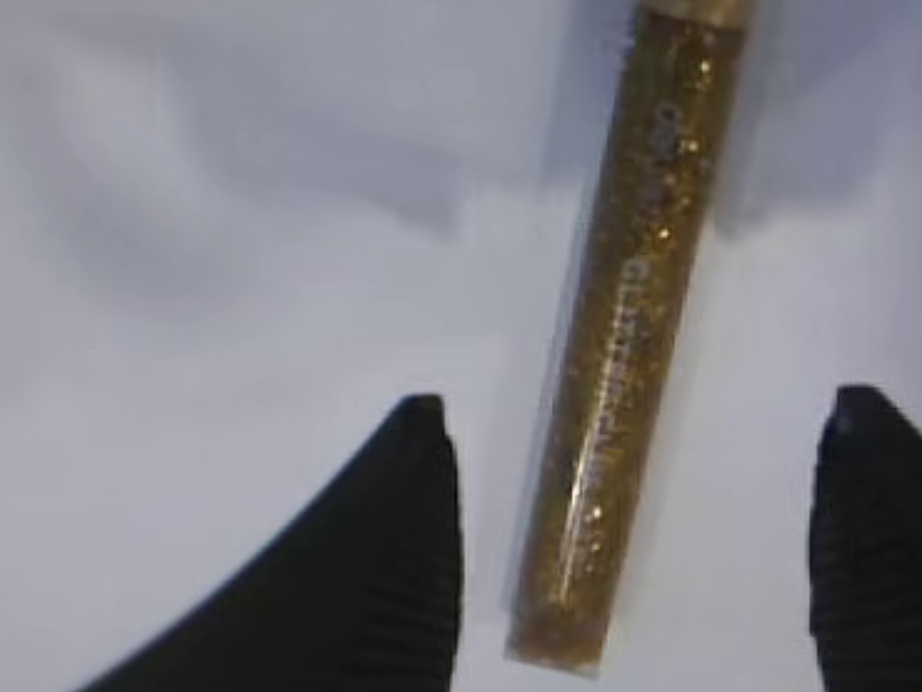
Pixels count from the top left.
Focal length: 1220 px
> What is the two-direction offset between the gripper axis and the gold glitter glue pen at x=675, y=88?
right 0.3 inches and up 0.8 inches
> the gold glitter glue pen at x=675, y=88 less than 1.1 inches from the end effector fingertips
no
